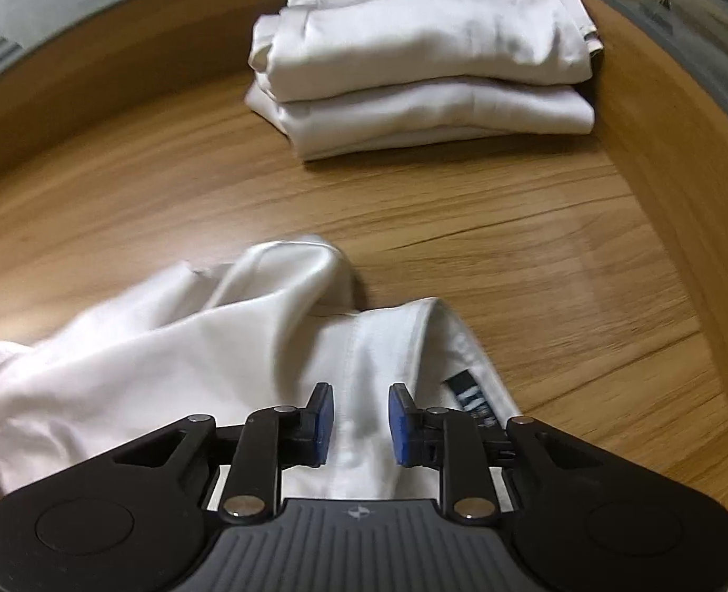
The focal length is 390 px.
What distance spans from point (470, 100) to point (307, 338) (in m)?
0.210

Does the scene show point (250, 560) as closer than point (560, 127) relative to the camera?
Yes

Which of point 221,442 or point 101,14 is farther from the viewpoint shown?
point 101,14

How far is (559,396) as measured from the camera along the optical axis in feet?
0.718

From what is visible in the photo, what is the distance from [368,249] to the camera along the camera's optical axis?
0.271 metres

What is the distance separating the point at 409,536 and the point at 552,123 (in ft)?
1.091

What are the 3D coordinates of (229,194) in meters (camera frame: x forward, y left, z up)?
(0.302, 0.109, 0.083)

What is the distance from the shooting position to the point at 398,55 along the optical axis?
239 millimetres

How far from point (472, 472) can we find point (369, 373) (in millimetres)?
114

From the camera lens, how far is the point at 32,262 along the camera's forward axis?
11.58 inches

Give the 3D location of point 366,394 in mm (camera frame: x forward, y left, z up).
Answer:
(177, -1, -45)

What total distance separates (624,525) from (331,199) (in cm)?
27.6

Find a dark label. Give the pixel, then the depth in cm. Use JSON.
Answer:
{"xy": [474, 398], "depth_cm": 20.9}

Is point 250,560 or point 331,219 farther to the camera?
point 331,219

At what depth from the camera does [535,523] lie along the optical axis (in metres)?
0.050

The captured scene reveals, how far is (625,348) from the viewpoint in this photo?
227mm

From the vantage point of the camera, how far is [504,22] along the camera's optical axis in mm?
242

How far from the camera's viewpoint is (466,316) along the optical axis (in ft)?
0.805
